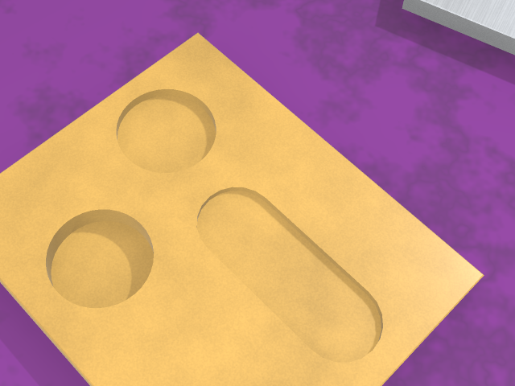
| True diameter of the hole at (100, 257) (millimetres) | 42 |
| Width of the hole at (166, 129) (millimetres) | 43 |
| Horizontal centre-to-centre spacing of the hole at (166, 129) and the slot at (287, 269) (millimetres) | 82 |
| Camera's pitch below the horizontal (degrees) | 62 |
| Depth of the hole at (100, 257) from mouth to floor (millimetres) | 11 |
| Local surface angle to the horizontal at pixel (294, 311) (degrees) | 0 |
